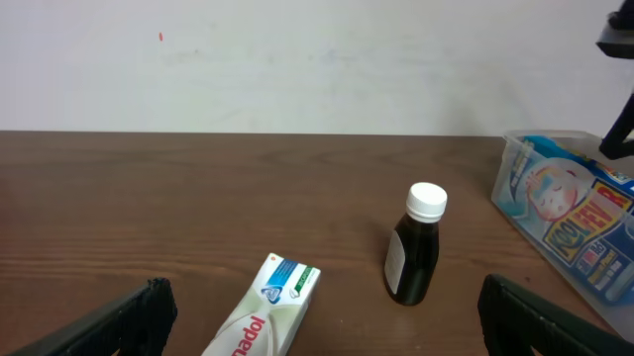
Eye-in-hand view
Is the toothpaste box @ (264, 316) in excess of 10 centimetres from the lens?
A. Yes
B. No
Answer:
A.
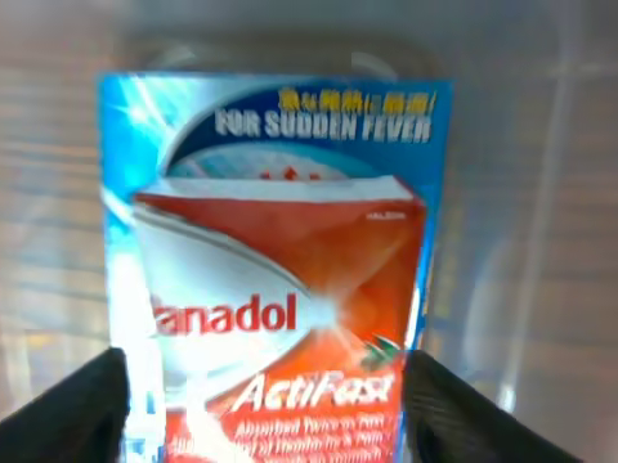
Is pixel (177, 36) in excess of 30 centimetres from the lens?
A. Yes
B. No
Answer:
B.
